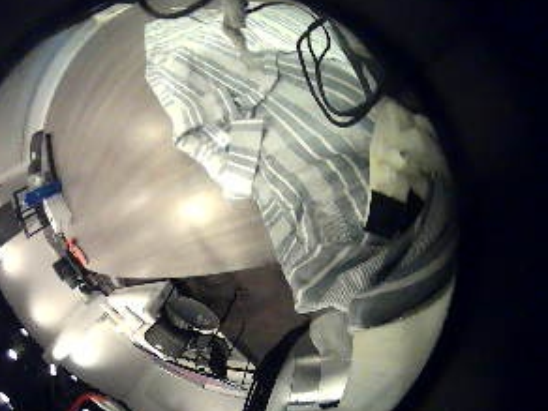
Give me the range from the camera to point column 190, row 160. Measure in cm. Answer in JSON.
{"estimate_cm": 21.9}
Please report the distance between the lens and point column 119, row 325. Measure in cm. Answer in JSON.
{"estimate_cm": 71.2}
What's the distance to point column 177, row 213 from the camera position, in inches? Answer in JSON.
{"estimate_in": 9.6}
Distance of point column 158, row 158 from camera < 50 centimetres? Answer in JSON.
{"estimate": true}
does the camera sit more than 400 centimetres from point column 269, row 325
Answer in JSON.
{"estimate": false}
